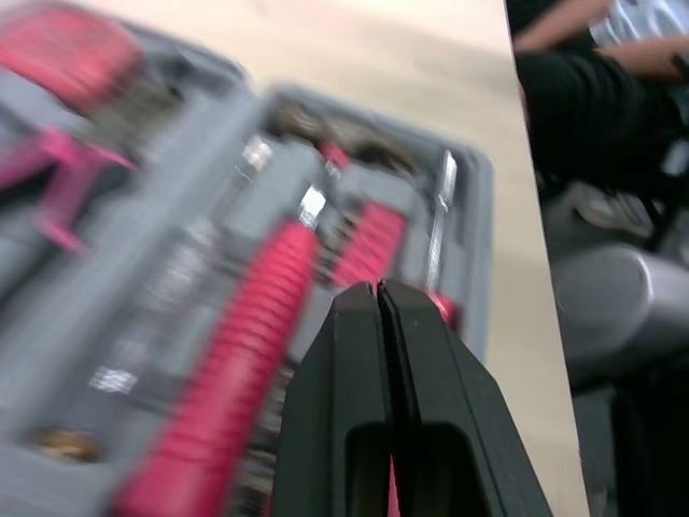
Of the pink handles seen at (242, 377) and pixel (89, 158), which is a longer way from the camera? pixel (89, 158)
